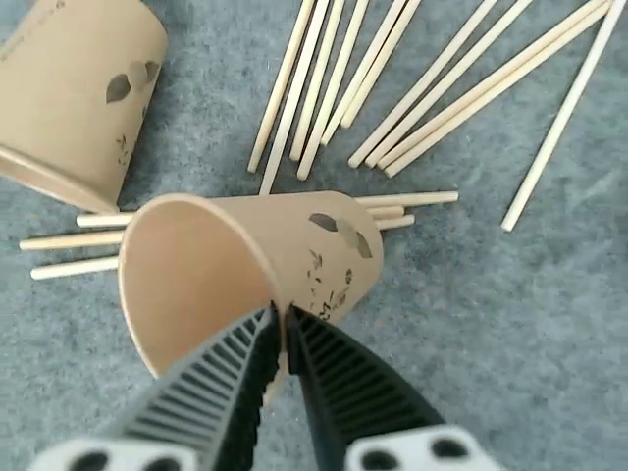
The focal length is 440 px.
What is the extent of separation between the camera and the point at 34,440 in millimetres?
217

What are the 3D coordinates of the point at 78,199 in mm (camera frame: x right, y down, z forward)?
(-112, -18, 213)

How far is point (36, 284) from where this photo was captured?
8.65 inches

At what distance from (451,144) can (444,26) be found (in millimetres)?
61

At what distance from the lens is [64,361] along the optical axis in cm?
21.9

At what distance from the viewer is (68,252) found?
22.1 cm

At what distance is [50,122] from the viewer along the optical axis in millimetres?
168

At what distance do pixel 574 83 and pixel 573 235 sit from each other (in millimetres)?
78

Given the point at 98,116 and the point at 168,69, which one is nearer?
the point at 98,116

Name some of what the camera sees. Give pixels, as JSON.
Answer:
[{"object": "tan paper cup", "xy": [245, 260]}]

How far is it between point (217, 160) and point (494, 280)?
0.498 feet

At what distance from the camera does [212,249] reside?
176 mm

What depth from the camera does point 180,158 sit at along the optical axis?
0.224 m

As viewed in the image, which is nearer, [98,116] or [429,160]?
[98,116]

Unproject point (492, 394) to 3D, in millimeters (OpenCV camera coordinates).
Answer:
(89, 79, 221)

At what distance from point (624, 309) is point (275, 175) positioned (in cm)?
18.9

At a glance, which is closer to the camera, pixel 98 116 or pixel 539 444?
pixel 98 116

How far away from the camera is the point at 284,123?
21.9cm
